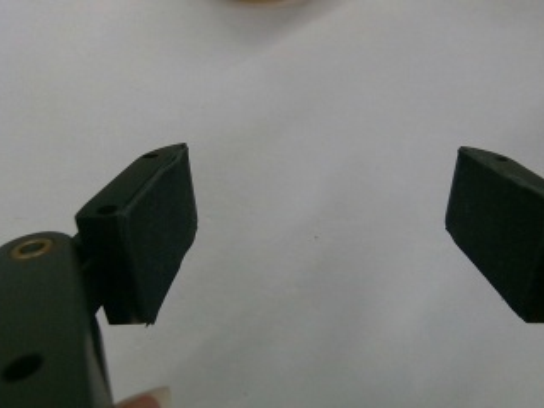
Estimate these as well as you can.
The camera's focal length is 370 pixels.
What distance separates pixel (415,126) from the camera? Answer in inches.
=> roughly 8.0 in
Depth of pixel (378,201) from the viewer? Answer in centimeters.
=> roughly 18.2 cm
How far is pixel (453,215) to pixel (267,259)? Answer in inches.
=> roughly 3.4 in
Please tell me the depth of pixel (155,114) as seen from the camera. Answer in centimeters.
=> roughly 21.2 cm
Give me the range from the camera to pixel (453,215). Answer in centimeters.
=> roughly 10.5 cm
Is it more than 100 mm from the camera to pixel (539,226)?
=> no
